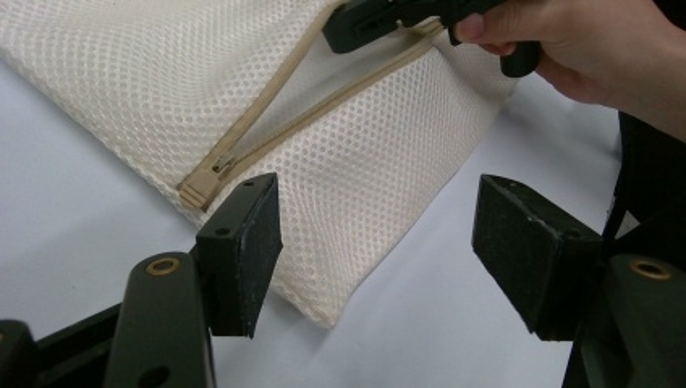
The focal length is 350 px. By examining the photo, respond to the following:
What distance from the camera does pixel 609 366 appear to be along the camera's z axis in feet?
0.205

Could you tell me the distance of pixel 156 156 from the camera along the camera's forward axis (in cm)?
15.0

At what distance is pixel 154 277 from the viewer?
0.065 m

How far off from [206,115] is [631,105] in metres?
0.259

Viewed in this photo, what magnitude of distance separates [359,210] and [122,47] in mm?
136

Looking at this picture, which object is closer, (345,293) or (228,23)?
(345,293)

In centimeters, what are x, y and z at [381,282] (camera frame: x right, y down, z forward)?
(1.9, 4.3, 17.4)

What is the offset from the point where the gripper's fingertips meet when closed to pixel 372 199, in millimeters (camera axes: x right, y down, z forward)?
(6, 1, 71)

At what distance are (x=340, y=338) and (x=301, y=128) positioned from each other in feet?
0.322

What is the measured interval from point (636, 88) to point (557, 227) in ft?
0.680

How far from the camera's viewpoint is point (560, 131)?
297mm

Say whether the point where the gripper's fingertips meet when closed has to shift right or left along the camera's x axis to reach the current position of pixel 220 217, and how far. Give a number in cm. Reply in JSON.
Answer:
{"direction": "left", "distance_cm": 3.7}

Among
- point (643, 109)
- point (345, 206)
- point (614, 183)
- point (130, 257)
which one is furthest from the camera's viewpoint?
point (614, 183)

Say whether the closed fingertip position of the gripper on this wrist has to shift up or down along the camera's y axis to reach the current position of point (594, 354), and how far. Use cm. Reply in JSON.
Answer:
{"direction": "down", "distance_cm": 2.9}

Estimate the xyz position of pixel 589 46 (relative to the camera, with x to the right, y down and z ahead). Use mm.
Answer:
(141, -85, 199)

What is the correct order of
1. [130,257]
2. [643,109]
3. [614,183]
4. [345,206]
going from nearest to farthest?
[130,257] < [345,206] < [643,109] < [614,183]

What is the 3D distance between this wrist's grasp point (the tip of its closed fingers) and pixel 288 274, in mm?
50

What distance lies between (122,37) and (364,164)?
0.131 meters

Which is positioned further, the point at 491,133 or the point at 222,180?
the point at 491,133

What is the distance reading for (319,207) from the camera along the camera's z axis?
0.164m

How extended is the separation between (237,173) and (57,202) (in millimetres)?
68

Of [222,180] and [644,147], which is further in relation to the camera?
[644,147]

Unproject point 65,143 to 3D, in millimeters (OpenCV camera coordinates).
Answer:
(-115, -21, 145)

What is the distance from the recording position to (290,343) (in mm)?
147

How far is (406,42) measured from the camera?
0.813 feet

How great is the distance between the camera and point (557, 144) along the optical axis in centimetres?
28.7

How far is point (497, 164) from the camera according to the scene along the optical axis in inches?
9.75
